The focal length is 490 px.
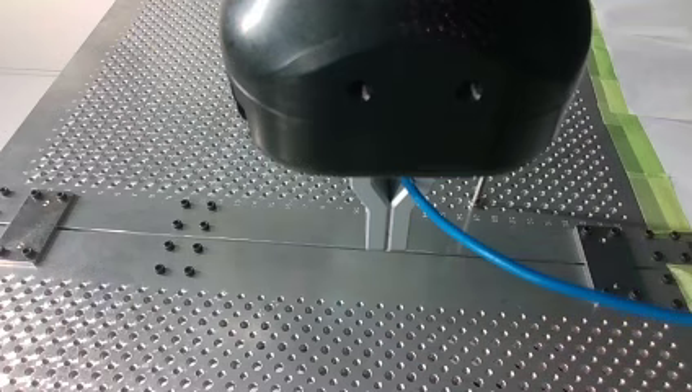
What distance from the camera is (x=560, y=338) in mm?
475

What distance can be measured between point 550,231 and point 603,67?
1.207 feet

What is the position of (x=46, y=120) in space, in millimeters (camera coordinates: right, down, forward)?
(-407, -122, 664)

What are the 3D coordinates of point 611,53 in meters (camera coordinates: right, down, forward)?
(0.423, -0.258, 0.810)

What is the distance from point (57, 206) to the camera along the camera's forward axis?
1.848 ft

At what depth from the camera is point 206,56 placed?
774 millimetres

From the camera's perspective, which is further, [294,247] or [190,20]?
[190,20]

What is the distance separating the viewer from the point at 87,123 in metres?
0.66

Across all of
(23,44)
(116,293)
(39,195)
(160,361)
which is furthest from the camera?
(23,44)

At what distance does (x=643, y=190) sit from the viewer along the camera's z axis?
607 mm

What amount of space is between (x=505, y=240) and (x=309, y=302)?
0.23m

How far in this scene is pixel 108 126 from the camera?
660mm

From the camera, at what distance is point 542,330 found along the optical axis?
48.1 cm

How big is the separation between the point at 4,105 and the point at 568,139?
5.823ft

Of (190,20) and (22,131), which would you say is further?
(190,20)

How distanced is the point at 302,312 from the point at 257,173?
0.20 meters

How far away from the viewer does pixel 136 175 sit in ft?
1.98

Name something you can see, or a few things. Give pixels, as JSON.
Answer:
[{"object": "cable", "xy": [523, 265]}]
